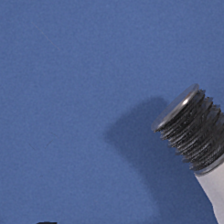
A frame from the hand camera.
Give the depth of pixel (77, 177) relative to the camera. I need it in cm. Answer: Approx. 15.8 centimetres
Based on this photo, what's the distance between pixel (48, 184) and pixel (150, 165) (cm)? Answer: Approx. 4.8 centimetres
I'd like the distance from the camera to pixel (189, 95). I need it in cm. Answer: Approx. 11.9 centimetres
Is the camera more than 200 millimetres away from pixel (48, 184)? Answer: Nope
